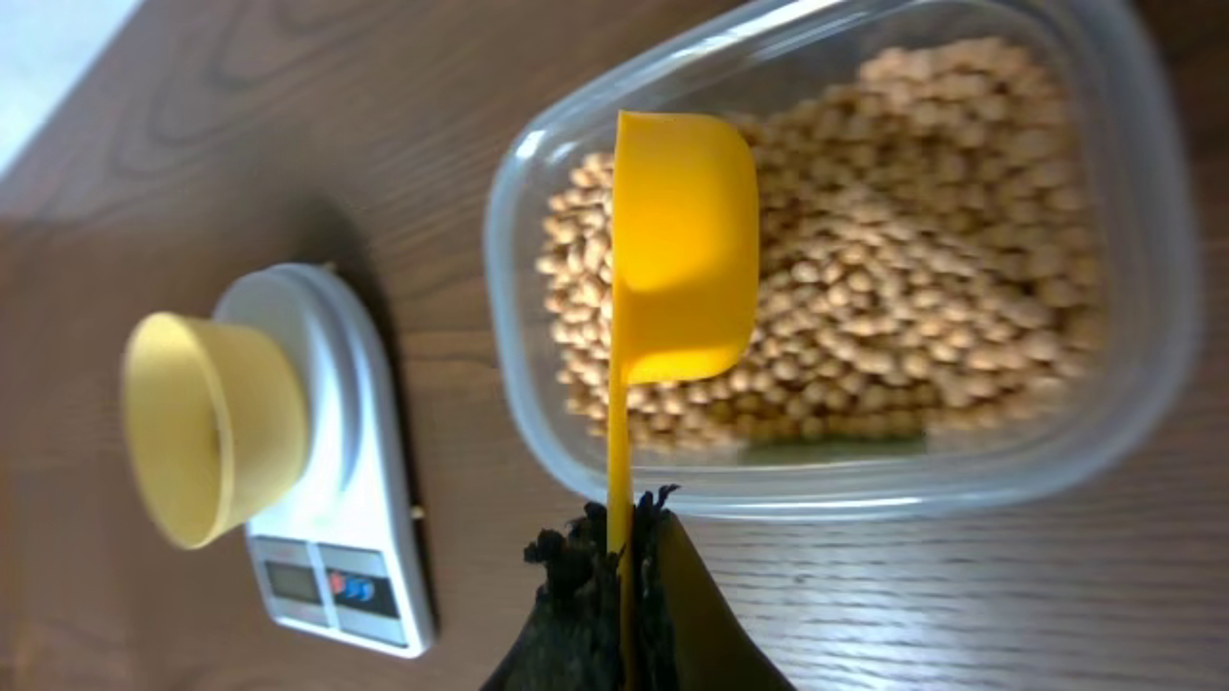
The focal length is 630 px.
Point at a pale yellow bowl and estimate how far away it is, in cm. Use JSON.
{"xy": [198, 404], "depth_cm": 36.2}
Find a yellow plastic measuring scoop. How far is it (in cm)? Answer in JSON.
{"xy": [684, 219], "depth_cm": 12.8}
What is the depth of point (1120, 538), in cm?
16.9
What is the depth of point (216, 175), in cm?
44.2
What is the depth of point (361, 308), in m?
0.34
